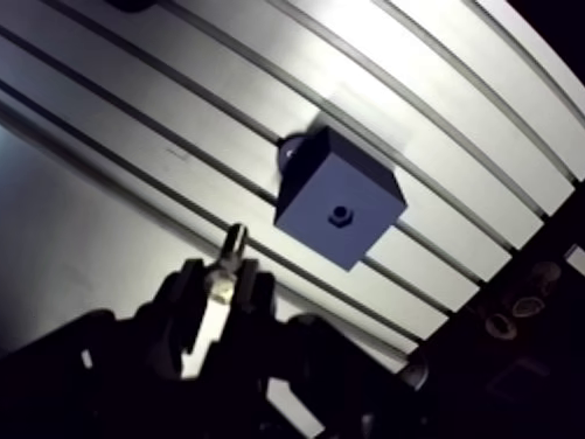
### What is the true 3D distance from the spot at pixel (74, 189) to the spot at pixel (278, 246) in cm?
21.1 cm

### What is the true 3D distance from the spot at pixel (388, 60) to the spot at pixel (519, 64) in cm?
11.9 cm

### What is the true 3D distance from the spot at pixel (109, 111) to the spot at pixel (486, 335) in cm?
177.0 cm

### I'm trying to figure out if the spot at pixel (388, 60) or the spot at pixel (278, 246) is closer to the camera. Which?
the spot at pixel (388, 60)

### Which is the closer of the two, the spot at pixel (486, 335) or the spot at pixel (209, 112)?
the spot at pixel (209, 112)

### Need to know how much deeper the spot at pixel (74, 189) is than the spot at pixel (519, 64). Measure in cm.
6.1 cm

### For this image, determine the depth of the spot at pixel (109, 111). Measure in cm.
37.7 cm

